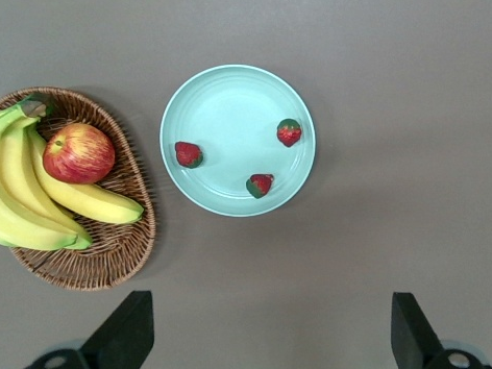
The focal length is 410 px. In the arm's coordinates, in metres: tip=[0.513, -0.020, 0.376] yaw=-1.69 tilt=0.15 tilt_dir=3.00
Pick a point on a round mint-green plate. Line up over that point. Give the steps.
Round mint-green plate: at (227, 109)
Spot straight below the gripper: (291, 132)
Offset right in the image ≈ -0.084 m
Offset up in the image ≈ 0.025 m
Image right, in the arm's axes = (cos(yaw), sin(yaw)) = (cos(-1.69), sin(-1.69)) = (-0.119, -0.993)
Image up, in the arm's axes = (-sin(yaw), cos(yaw)) = (0.993, -0.119)
Move = offset right × image right + offset up × image up = -0.084 × (-0.119, -0.993) + 0.025 × (0.993, -0.119) = (0.035, 0.080) m
Target = tip + move = (0.513, -0.020) + (0.035, 0.080) = (0.548, 0.060) m
Distance to move = √(0.035² + 0.080²) = 0.087 m
Lined up to begin with (within 0.02 m)? 0.087 ≥ 0.02, so no
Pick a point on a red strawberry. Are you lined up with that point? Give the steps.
Red strawberry: at (260, 182)
Spot straight below the gripper: (291, 132)
Offset right in the image ≈ -0.043 m
Offset up in the image ≈ -0.068 m
Image right, in the arm's axes = (cos(yaw), sin(yaw)) = (cos(-1.69), sin(-1.69)) = (-0.119, -0.993)
Image up, in the arm's axes = (-sin(yaw), cos(yaw)) = (0.993, -0.119)
Move = offset right × image right + offset up × image up = -0.043 × (-0.119, -0.993) + (-0.068) × (0.993, -0.119) = (-0.062, 0.051) m
Target = tip + move = (0.513, -0.020) + (-0.062, 0.051) = (0.451, 0.031) m
Distance to move = √((-0.062)² + 0.051²) = 0.080 m
Lined up (within 0.02 m)? 0.080 ≥ 0.02, so no
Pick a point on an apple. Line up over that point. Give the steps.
Apple: at (79, 154)
Spot straight below the gripper: (291, 132)
Offset right in the image ≈ -0.250 m
Offset up in the image ≈ -0.015 m
Image right, in the arm's axes = (cos(yaw), sin(yaw)) = (cos(-1.69), sin(-1.69)) = (-0.119, -0.993)
Image up, in the arm's axes = (-sin(yaw), cos(yaw)) = (0.993, -0.119)
Move = offset right × image right + offset up × image up = -0.250 × (-0.119, -0.993) + (-0.015) × (0.993, -0.119) = (0.015, 0.250) m
Target = tip + move = (0.513, -0.020) + (0.015, 0.250) = (0.528, 0.230) m
Distance to move = √(0.015² + 0.250²) = 0.250 m
Lined up to begin with (within 0.02 m)? 0.250 ≥ 0.02, so no
